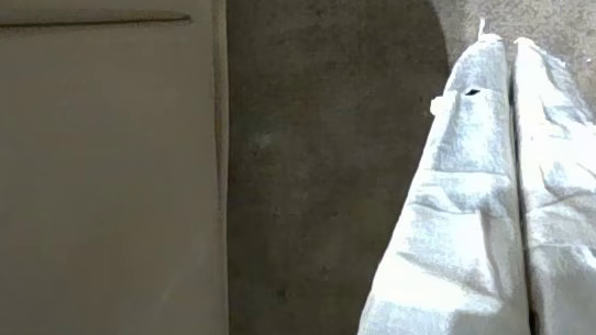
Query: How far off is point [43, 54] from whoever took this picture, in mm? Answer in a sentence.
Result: The estimated depth of point [43, 54] from the camera is 243 mm.
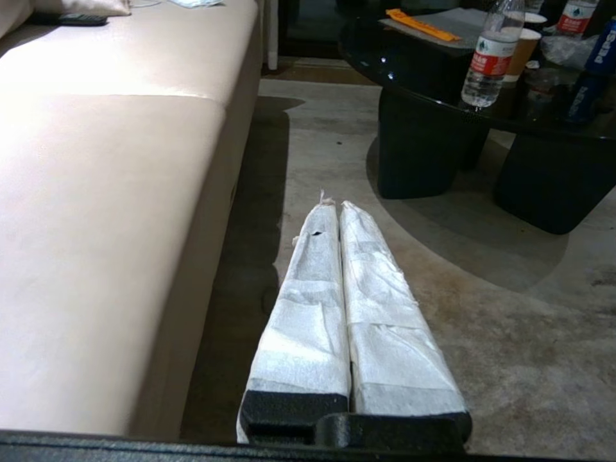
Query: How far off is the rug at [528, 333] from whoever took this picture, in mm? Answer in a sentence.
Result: The estimated depth of the rug at [528, 333] from the camera is 930 mm.
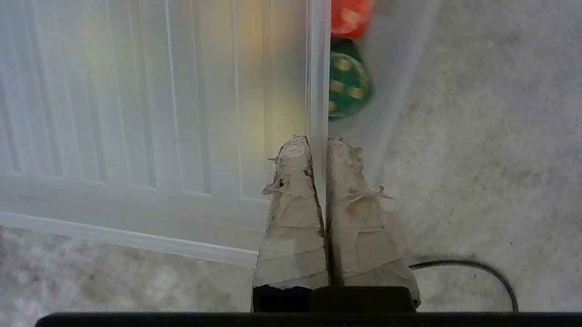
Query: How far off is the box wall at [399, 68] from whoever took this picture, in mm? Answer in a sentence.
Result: The estimated depth of the box wall at [399, 68] from the camera is 251 mm.
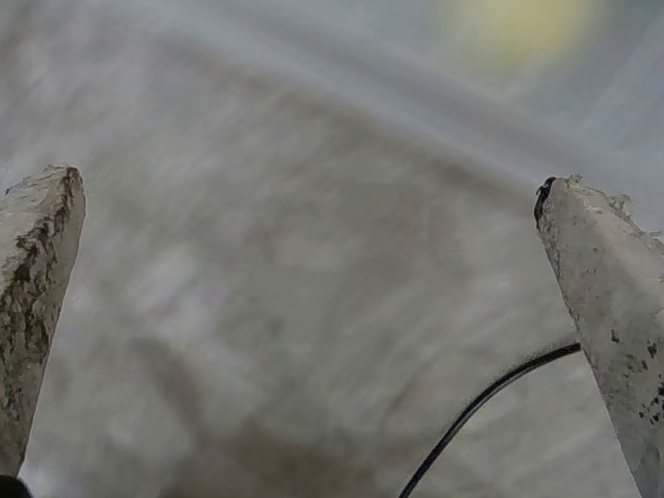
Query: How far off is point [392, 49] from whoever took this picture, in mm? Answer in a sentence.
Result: The estimated depth of point [392, 49] from the camera is 309 mm.
